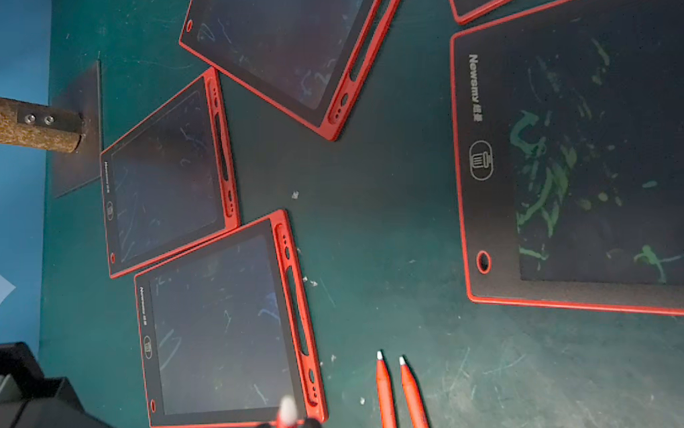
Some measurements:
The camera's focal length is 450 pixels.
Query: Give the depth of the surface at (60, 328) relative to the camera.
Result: 56.2cm.
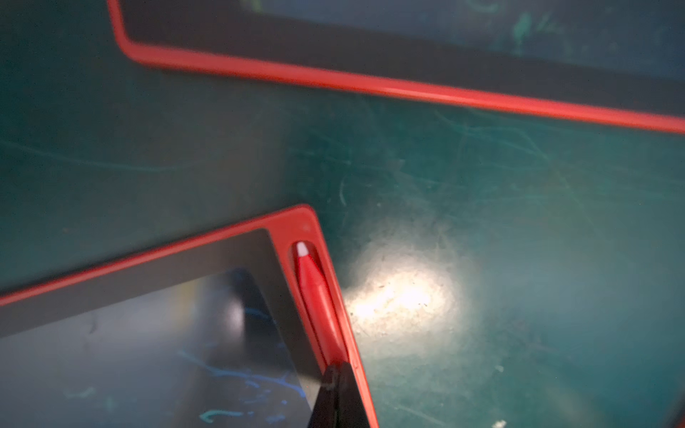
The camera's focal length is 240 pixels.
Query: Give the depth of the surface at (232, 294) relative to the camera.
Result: 8.0cm.
